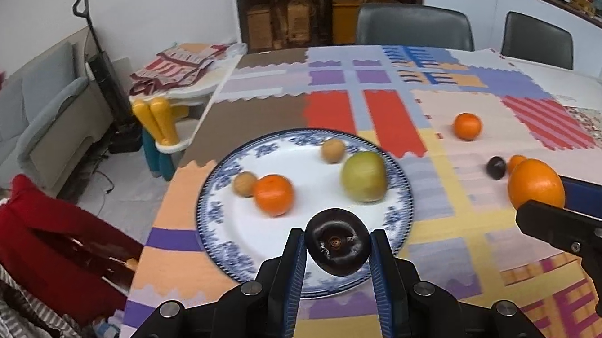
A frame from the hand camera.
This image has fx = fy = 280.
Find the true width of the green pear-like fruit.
45 millimetres

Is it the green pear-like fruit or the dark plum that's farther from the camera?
the green pear-like fruit

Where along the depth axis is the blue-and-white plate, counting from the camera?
278 millimetres

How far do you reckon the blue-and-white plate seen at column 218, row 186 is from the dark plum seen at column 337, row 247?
212 millimetres

